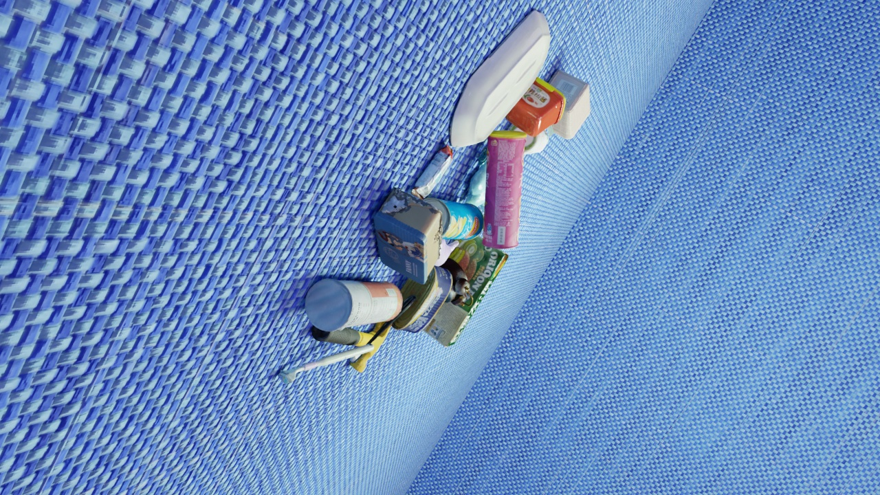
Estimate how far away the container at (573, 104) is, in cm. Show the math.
Opposite edges: (561, 70), (566, 139)
Actual size across the view ≈ 14.4 cm
Apparent size = √((566 - 561)² + (139 - 70)²) = 69 px
Focal length ≈ 630 px
Distance = focal length × actual size / apparent size = 630 × 14.4 / 69 = 131.5 cm
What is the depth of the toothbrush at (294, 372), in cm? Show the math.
Opposite edges: (281, 378), (372, 350)
Actual size across the view ≈ 15.1 cm
Apparent size = √((372 - 281)² + (378 - 350)²) = 95 px
Distance = focal length × actual size / apparent size = 630 × 15.1 / 95 = 100.1 cm
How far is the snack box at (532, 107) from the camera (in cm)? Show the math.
Opposite edges: (556, 88), (522, 131)
Actual size across the view ≈ 9.8 cm
Apparent size = √((556 - 522)² + (131 - 88)²) = 55 px
Distance = focal length × actual size / apparent size = 630 × 9.8 / 55 = 112.3 cm
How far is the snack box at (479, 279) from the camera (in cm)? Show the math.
Opposite edges: (485, 246), (430, 336)
Actual size across the view ≈ 22.8 cm
Apparent size = √((485 - 430)² + (336 - 246)²) = 105 px
Distance = focal length × actual size / apparent size = 630 × 22.8 / 105 = 136.8 cm
